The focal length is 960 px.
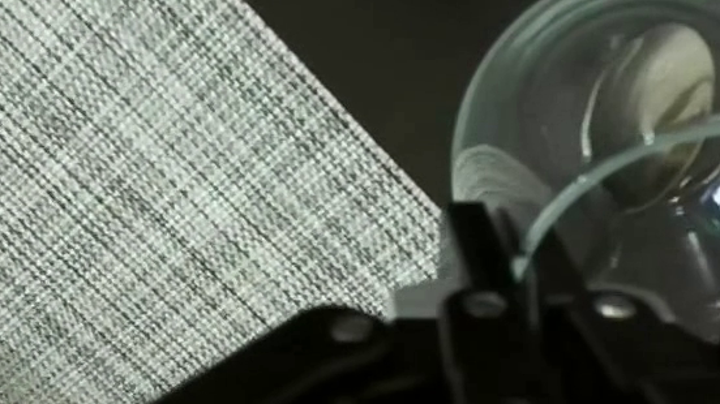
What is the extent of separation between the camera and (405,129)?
10.08 inches

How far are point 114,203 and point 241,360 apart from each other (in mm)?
172

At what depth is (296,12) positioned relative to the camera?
0.803 ft

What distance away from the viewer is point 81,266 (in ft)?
0.948

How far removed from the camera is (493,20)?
24.0 centimetres

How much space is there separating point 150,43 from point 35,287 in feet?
0.303

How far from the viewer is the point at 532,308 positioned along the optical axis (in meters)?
0.149

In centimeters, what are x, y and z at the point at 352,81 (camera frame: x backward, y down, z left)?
(-25.2, -3.2, 0.2)

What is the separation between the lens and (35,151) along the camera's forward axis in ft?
0.895

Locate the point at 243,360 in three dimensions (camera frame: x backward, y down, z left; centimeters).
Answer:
(-11.7, 1.9, 1.4)

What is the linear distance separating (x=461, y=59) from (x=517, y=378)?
5.82 inches

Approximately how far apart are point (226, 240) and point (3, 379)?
99mm

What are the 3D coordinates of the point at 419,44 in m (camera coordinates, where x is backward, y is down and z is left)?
(-0.245, -0.040, -0.015)

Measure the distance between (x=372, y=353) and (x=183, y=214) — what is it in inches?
6.44

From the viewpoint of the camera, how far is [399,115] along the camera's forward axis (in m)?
0.254

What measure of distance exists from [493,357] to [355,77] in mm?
144

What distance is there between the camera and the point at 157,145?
0.876 feet

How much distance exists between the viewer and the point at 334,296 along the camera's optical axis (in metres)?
0.282
